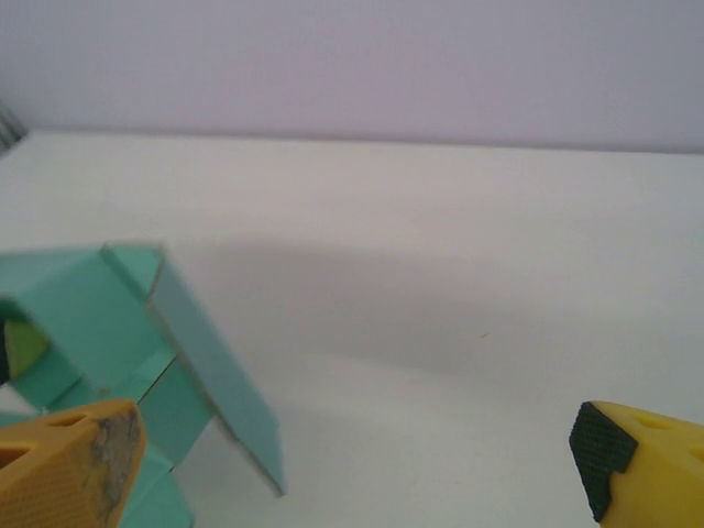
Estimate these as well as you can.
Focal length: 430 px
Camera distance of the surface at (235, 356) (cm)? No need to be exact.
Roughly 38 cm from the viewpoint.
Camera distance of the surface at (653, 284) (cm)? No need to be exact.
Roughly 37 cm from the viewpoint.
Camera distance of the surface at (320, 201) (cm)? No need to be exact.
Roughly 50 cm from the viewpoint.
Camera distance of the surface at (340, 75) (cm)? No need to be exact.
Roughly 52 cm from the viewpoint.
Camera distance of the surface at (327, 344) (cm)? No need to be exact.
Roughly 38 cm from the viewpoint.
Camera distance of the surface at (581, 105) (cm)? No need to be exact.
Roughly 48 cm from the viewpoint.
